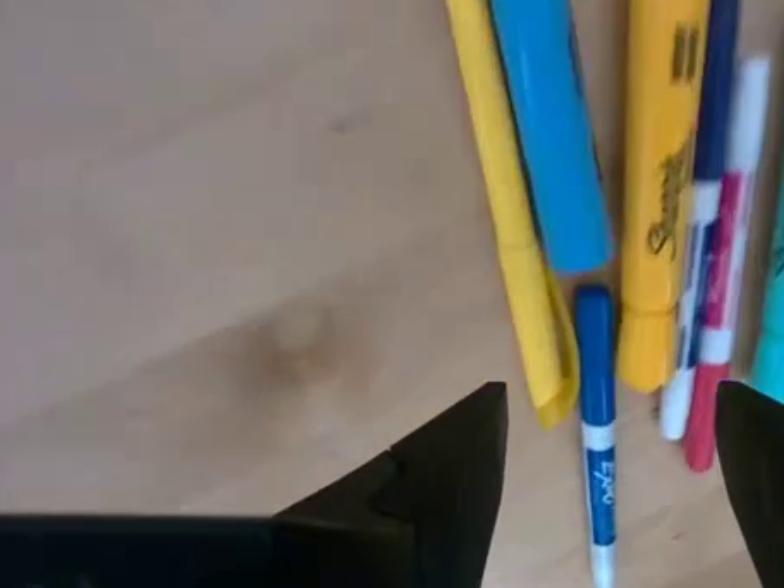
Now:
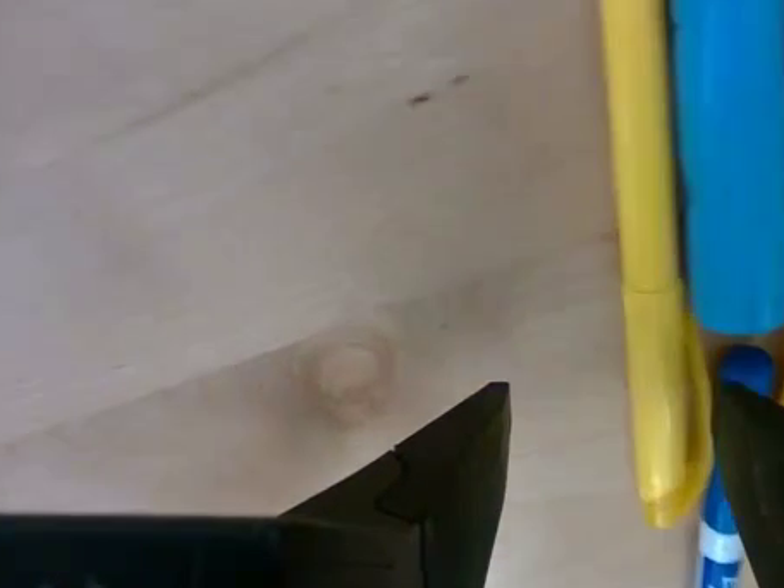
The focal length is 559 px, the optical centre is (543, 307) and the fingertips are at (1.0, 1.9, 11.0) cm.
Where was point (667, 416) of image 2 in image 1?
[545, 343]
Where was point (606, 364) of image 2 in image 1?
[496, 309]
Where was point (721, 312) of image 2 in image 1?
[566, 257]
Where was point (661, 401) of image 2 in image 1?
[538, 331]
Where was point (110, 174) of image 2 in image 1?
[100, 193]
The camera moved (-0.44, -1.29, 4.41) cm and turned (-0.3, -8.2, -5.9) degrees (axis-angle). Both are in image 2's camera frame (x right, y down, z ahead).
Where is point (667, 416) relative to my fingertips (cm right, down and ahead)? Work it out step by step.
Same point in image 1: (545, 343)
Lens distortion: small
With the camera's turn undone = (545, 343) rotated by (0.3, 8.2, 5.9) degrees = (622, 345)
Parallax in y = 345 - 416 = -71 px
Pixels from centre = 345 - 307 = 38 px
Depth = (focal length × move down - pixels from centre × move ahead) / parallax = (559 × (-1.29) - 38 × 4.41) / (-71) = (-721.11 - 167.58) / (-71) = -888.69 / (-71) = 12.5 cm
Right of the camera = (x - centre x) × depth / focal length = (667 - 543) × 12.5 / 559 = 2.8 cm
Down from the camera = (y - centre y) × depth / focal length = (416 - 307) × 12.5 / 559 = 2.4 cm
From the fingertips = (right, down, depth) - fingertips = (2.8, 2.4, 12.5) - (1.0, 1.9, 11.0) = (1.8, 0.5, 1.5) cm
Is that point where the fingertips would close? maybe
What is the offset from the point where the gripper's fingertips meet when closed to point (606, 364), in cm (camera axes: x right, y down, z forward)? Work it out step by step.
Same point in image 1: (496, 309)
Lens distortion: small
With the camera's turn undone = (496, 309) rotated by (0.3, 8.2, 5.9) degrees = (576, 305)
Parallax in y = 305 - 364 = -59 px
Pixels from centre = 305 - 307 = -2 px
Depth = (focal length × move down - pixels from centre × move ahead) / parallax = (559 × (-1.29) - (-2) × 4.41) / (-59) = (-721.11 - (-8.82)) / (-59) = -712.29 / (-59) = 12.1 cm
Right of the camera = (x - centre x) × depth / focal length = (606 - 543) × 12.1 / 559 = 1.4 cm
Down from the camera = (y - centre y) × depth / focal length = (364 - 307) × 12.1 / 559 = 1.2 cm
From the fingertips = (right, down, depth) - fingertips = (1.4, 1.2, 12.1) - (1.0, 1.9, 11.0) = (0.4, -0.7, 1.1) cm
Is that point where the fingertips would close? maybe
